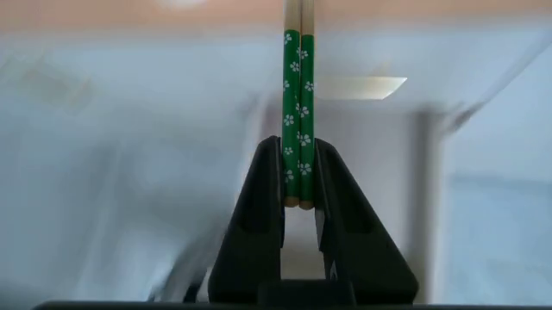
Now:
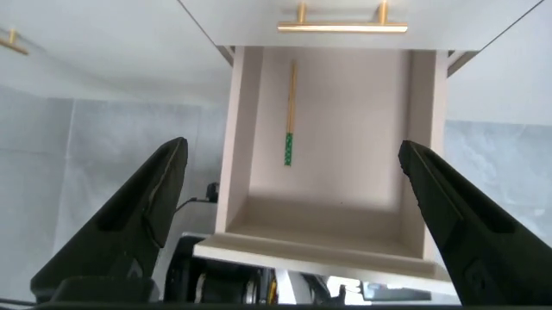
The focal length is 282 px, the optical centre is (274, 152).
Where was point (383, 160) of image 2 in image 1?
[398, 202]
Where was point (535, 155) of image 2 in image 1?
out of view
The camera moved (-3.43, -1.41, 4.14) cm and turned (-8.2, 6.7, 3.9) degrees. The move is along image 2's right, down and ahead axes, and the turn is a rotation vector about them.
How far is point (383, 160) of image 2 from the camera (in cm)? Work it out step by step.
In image 1: (398, 202)
Lens distortion: small
Corrected for the turn = (398, 202) rotated by (8.2, -6.7, -3.9) degrees = (361, 153)
Parallax in x = 361 - 383 = -22 px
Pixels from centre = 361 - 274 = 87 px
Depth = (focal length * move right - pixels from centre * move ahead) / parallax = (282 * (-3.43) - 87 * 4.14) / (-22) = (-967.26 - 360.18) / (-22) = -1327.44 / (-22) = 60.3 cm
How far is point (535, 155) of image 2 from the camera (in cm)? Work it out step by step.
In image 1: out of view, so can't triangulate
Estimated depth: about 86.9 cm
